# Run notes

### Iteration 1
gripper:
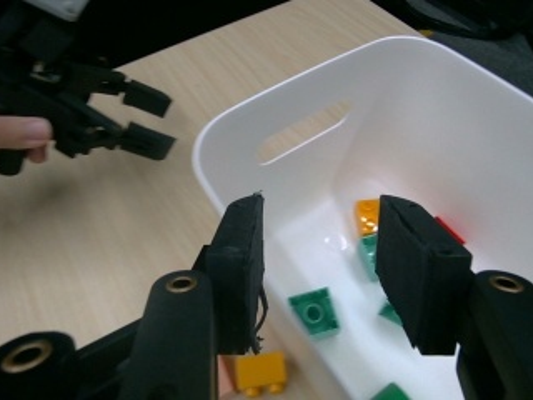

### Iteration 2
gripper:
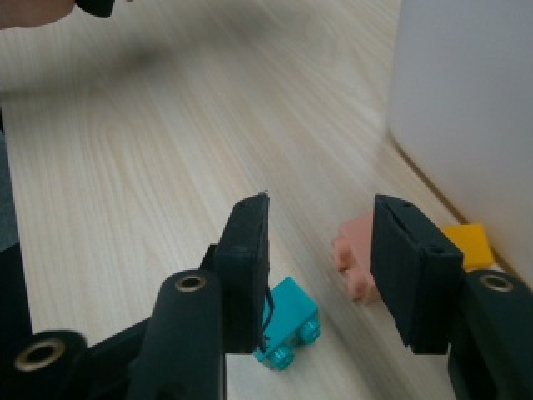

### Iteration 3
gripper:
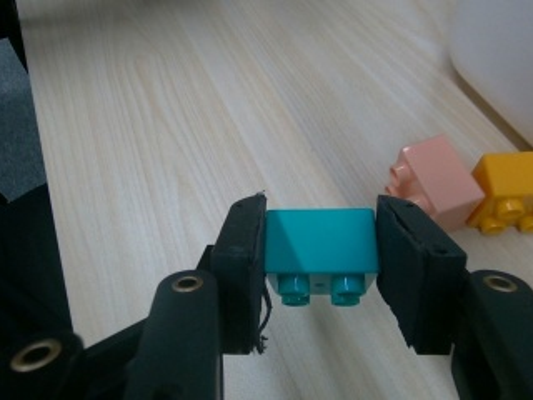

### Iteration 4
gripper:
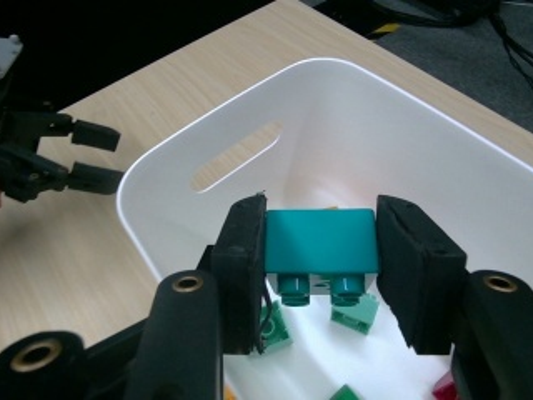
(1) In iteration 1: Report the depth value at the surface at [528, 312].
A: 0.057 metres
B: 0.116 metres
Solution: A
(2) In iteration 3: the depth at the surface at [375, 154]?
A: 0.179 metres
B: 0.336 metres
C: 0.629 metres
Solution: A
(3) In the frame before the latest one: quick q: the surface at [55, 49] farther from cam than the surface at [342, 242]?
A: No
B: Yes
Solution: B
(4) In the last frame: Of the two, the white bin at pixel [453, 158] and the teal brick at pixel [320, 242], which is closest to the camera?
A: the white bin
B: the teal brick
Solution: B
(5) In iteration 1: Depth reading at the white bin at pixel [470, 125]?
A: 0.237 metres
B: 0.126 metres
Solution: A
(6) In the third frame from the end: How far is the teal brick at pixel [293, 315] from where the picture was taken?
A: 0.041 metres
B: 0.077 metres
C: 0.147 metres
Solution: C
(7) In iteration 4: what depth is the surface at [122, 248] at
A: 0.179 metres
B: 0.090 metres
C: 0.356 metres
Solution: C
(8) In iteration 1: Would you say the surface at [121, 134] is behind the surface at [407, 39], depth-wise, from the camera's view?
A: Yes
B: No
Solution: A
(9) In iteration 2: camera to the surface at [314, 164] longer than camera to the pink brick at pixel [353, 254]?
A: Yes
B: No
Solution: A
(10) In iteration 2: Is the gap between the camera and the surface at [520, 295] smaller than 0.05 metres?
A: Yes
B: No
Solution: B
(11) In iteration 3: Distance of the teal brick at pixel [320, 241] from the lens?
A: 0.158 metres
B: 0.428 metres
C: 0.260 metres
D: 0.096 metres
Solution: D
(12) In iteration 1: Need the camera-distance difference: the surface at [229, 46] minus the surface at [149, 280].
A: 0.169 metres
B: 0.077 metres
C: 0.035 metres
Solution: A
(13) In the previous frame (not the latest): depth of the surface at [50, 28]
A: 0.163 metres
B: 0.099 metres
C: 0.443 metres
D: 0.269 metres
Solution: D
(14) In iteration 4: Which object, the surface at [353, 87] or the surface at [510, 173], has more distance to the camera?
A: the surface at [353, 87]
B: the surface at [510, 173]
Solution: A
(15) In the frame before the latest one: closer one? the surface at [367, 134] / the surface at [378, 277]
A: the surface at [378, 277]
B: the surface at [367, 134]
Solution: A
